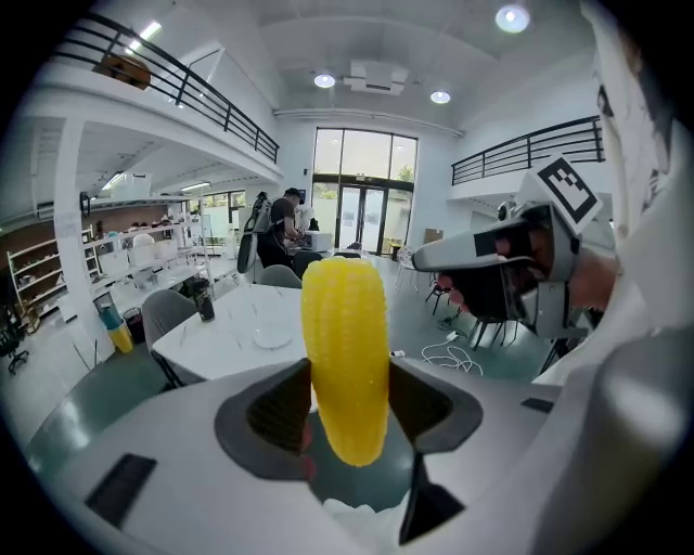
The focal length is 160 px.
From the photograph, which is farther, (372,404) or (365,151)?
(365,151)

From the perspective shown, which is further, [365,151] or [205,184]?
[365,151]

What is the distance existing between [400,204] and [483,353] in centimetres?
544.9

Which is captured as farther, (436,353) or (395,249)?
(395,249)

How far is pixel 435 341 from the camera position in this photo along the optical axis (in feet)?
5.422

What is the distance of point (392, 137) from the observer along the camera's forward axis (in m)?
4.743

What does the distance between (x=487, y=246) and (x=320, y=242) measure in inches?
85.15

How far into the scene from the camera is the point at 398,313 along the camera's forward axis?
88.94 inches

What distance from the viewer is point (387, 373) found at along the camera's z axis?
0.101 m

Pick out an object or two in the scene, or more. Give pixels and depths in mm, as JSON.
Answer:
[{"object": "yellow corn cob", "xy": [345, 364], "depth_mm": 97}, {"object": "plate", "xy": [270, 339], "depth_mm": 549}]

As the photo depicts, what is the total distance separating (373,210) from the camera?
5641 mm

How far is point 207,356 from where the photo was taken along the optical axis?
41.7cm

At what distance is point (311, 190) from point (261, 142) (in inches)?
88.09

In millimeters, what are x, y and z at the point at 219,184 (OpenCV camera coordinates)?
(-5027, -3602, 4941)

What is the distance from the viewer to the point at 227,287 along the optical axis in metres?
2.667

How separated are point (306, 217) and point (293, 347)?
5159 millimetres

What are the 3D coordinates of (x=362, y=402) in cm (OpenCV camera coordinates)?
(1.0, 8.8, 9.7)

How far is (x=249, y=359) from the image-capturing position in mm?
450
